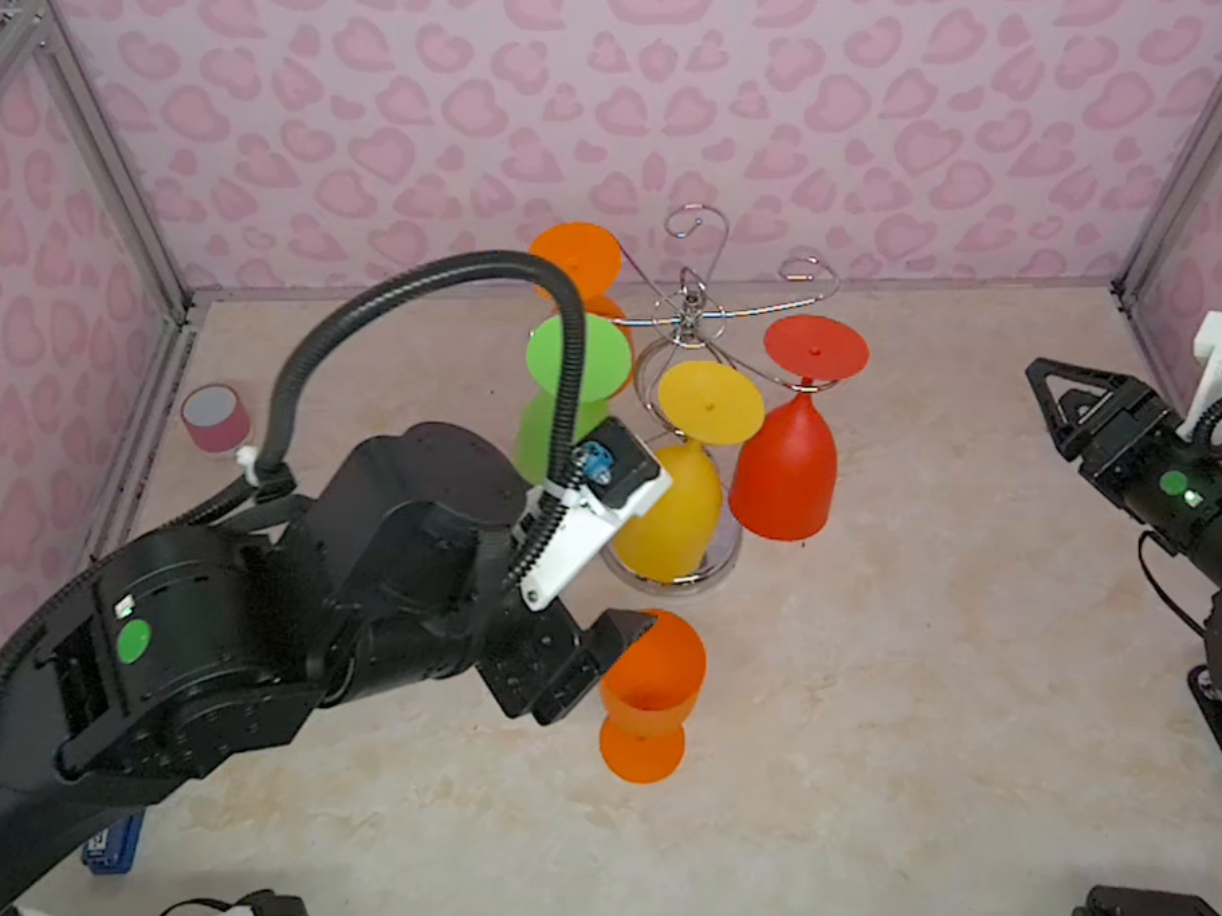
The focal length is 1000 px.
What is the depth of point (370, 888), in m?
0.811
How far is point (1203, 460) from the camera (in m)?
0.614
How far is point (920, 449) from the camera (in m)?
1.088
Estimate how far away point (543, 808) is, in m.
0.848
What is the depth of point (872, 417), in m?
1.111
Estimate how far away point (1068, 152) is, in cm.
111.8
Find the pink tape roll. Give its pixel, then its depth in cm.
(216, 420), 104.3 cm
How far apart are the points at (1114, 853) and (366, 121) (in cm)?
98.5
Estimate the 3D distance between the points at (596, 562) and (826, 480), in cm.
36.8
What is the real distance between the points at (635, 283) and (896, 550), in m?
0.423
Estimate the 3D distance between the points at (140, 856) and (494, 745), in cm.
29.8
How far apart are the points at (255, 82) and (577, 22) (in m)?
0.342
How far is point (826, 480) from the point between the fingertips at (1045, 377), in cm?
17.9
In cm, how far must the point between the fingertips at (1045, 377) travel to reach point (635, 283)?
30.9
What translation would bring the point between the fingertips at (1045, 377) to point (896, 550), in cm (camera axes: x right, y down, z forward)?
-2.0, 17.4, 29.2
